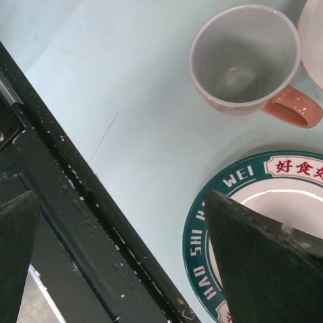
How much farther forward along the approach axis is the mug @ (245, 60) than the fingertips? Round it. Reply in plain English.
To be level with the mug @ (245, 60), the gripper must still advance 18 cm.

does the gripper need to shift left to line up with the mug @ (245, 60)
Nope.

